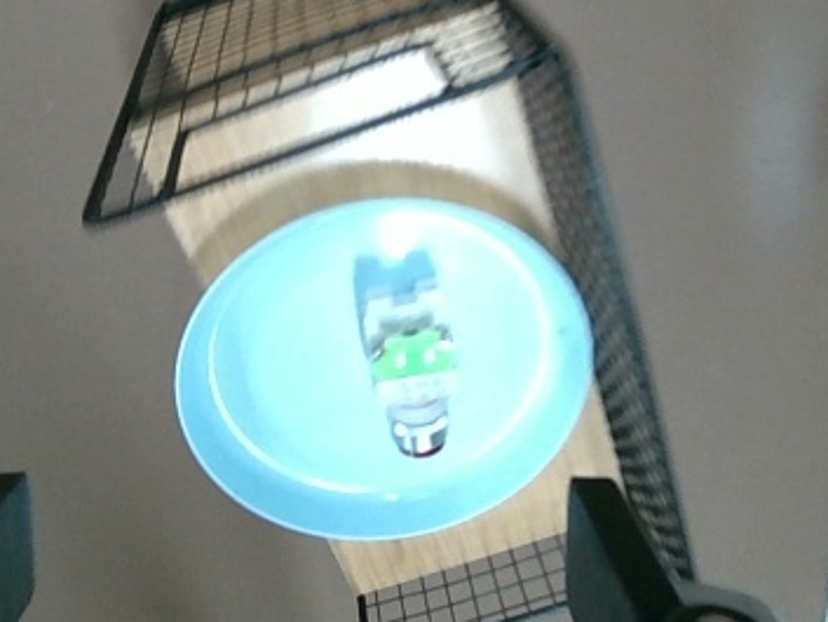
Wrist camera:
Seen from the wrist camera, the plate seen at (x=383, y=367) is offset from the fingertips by 21 mm to the right.
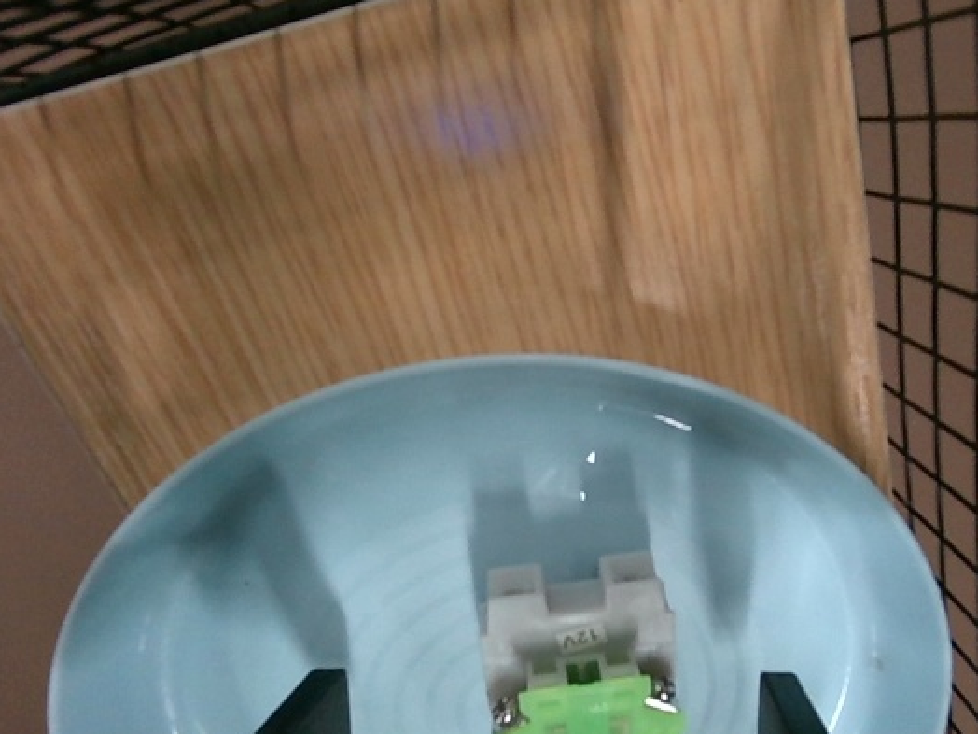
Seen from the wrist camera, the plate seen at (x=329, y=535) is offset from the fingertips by 43 mm to the left.
